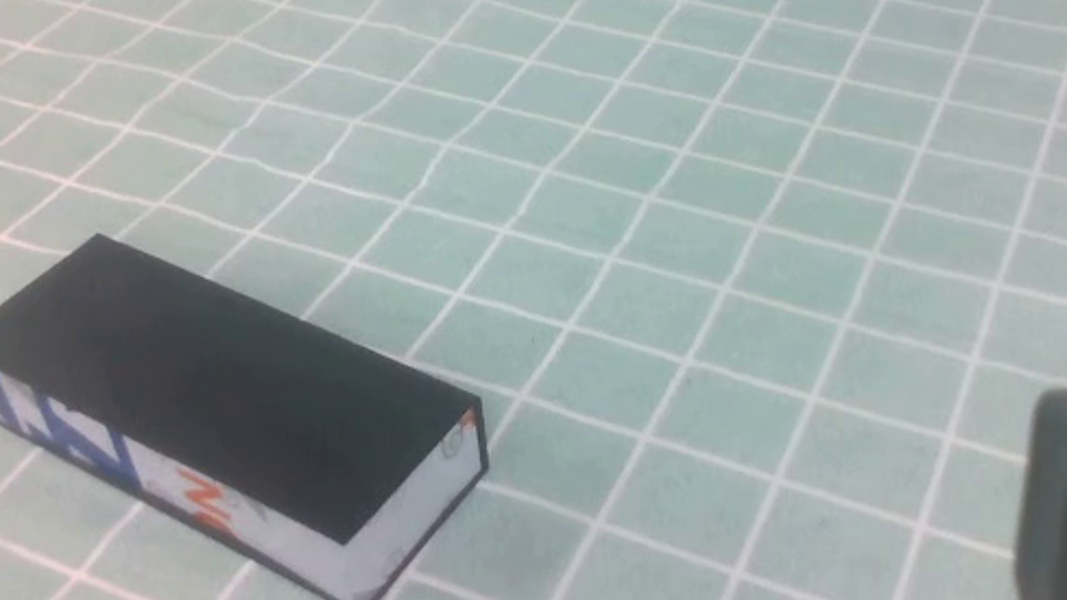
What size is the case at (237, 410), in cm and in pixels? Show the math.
Actual size ≈ 16.8 cm
Edges: (15, 292), (443, 520)
Apparent size = √((443 − 15)² + (520 − 292)²) = 485 px
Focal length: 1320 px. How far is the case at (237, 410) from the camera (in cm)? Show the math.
Distance = focal length × actual size / apparent size = 1320 × 16.8 / 485 = 45.7 cm
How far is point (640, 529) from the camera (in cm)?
43.4
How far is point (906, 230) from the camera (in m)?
0.541
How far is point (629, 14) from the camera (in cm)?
66.6
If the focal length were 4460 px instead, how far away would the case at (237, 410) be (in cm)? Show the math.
Distance = focal length × actual size / apparent size = 4460 × 16.8 / 485 = 154.5 cm
